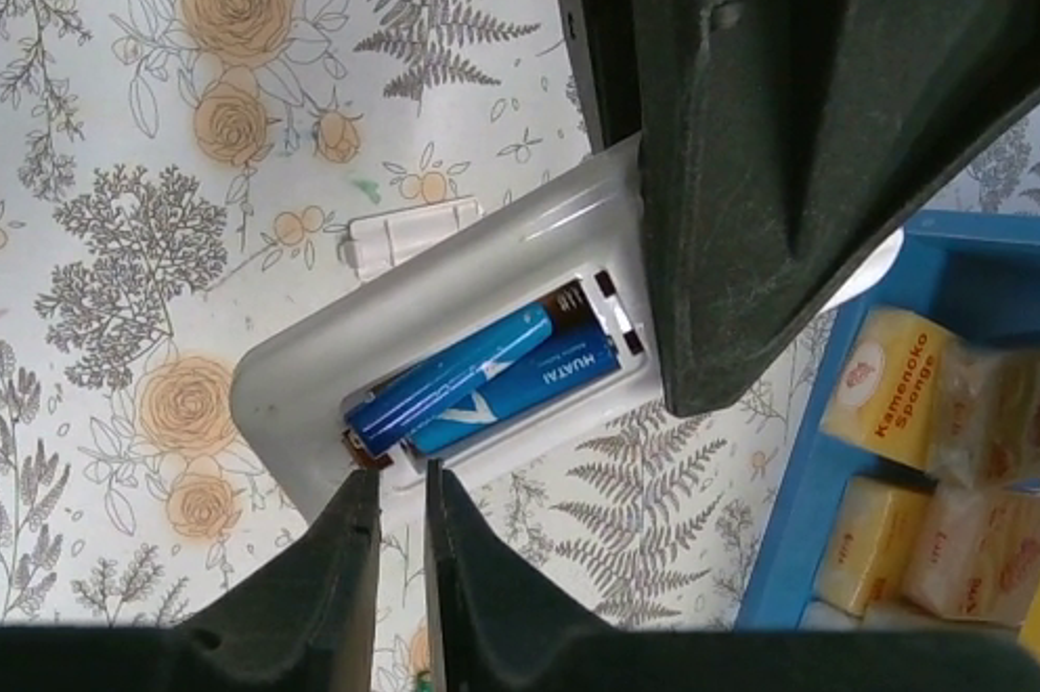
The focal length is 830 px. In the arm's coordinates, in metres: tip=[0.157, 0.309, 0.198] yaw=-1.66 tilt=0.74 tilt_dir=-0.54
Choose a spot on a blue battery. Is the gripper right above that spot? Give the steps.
Blue battery: pixel (579, 357)
Where the gripper would land: (375, 459)
Error right in the image ≈ 0.036 m
Error up in the image ≈ 0.020 m
Image right, in the arm's axes = (cos(yaw), sin(yaw)) = (cos(-1.66), sin(-1.66)) = (-0.089, -0.996)
Image up, in the arm's axes = (-sin(yaw), cos(yaw)) = (0.996, -0.089)
Move = error right * image right + error up * image up = 0.036 * (-0.089, -0.996) + 0.020 * (0.996, -0.089) = (0.017, -0.038) m
Goal = tip + move = (0.157, 0.309) + (0.017, -0.038) = (0.174, 0.271) m
Distance to move = sqrt(0.017^2 + (-0.038)^2) = 0.042 m
Lined up (within 0.02 m)? 0.042 >= 0.02, so no
